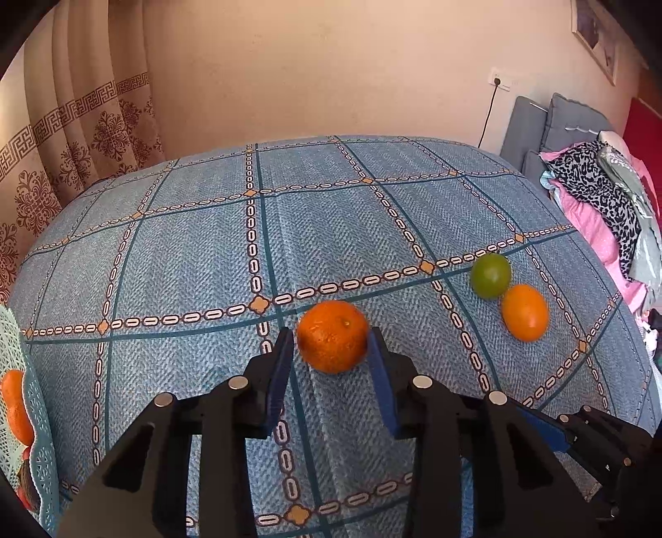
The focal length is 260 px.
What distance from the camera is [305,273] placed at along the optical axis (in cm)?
17.6

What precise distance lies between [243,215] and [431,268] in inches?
6.46

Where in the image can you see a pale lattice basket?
[39, 451]

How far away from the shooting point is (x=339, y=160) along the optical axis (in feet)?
0.984

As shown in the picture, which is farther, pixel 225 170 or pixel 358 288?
pixel 225 170

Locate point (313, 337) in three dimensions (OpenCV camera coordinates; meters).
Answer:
(-0.007, 0.032, 0.120)

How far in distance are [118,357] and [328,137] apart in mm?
385

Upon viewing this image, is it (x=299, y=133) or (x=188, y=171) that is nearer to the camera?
(x=188, y=171)

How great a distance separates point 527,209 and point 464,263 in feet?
0.561

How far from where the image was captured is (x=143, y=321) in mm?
139

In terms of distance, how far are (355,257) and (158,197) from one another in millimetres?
227

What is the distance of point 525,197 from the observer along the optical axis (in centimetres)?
26.5

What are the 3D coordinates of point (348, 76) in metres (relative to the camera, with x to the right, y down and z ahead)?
(0.076, -0.726, 0.745)

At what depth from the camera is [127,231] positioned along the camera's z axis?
0.191 m

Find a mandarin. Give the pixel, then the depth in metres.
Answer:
(332, 336), 0.119 metres

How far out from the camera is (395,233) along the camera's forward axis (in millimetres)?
206

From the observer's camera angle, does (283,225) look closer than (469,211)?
Yes

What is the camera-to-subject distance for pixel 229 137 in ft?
2.690

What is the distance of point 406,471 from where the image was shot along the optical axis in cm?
9.9
